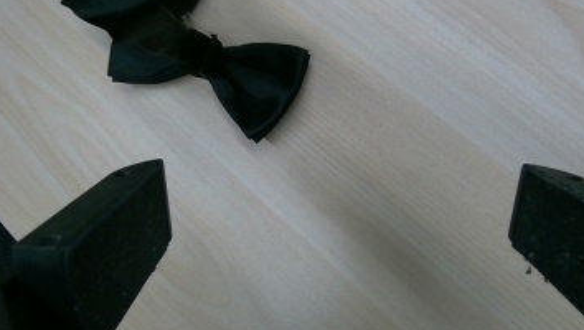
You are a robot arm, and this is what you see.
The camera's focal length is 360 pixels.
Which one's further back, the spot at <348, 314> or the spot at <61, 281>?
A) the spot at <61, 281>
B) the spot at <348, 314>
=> B) the spot at <348, 314>
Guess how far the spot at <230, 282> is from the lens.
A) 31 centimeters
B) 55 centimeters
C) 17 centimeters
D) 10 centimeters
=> C) 17 centimeters
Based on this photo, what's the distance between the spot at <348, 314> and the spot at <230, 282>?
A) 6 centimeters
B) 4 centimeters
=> A) 6 centimeters
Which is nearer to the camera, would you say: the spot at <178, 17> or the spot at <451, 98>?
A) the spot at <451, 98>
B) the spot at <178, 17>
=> A) the spot at <451, 98>
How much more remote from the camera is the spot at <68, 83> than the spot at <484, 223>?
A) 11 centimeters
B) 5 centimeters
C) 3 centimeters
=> B) 5 centimeters
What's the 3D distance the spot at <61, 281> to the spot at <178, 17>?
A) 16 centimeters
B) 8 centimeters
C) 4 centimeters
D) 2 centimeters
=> A) 16 centimeters
